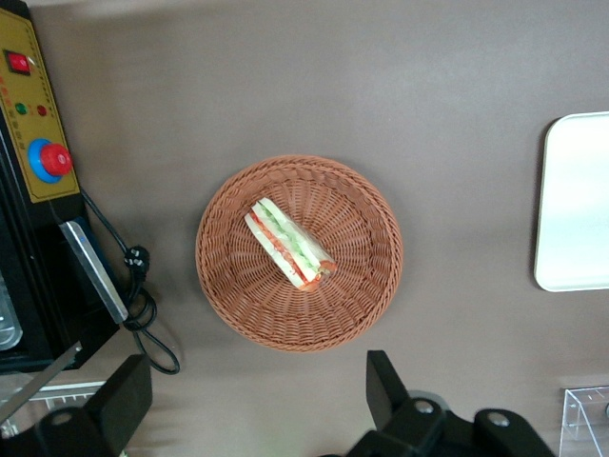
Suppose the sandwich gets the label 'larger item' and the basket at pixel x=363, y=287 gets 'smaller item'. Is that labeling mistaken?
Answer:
yes
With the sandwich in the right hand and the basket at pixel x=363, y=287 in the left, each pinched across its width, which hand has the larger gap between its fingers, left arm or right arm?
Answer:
left arm
